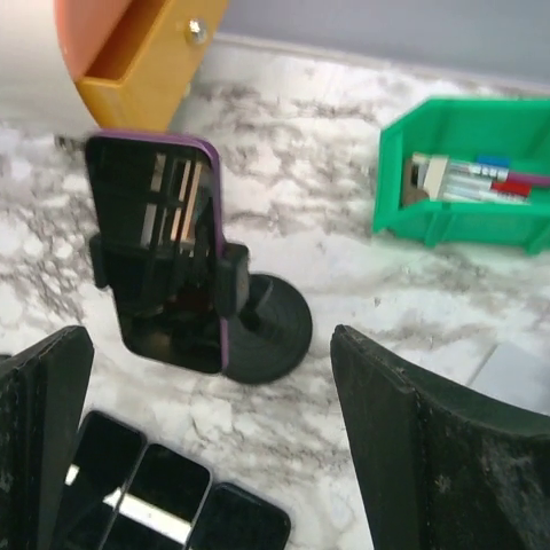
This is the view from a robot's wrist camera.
Operator: Using clock directions with 12 straight ahead, is the pale grey plastic stand seen at <513, 377> nearer 9 o'clock or 3 o'clock for someone in front of the camera facing it?
Options: 9 o'clock | 3 o'clock
Robot: 9 o'clock
Operator: If the camera had to face the pale grey plastic stand seen at <513, 377> squarely, which way would it rotate, right or left?
Options: right | left
Robot: right
